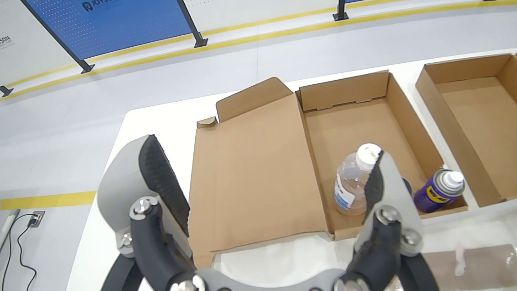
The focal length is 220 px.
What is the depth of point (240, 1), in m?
2.060
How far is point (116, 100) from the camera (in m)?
2.011
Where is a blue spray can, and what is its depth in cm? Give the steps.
Location: (440, 189)
Edges: (428, 180), (451, 203)
Size in the image = sqrt((451 - 428)**2 + (203 - 180)**2) = 33 px
Real size ~ 4.5 cm
Depth = focal length * real size / size in the image = 220 * 4.5 / 33 = 30.0 cm
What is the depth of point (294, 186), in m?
0.391
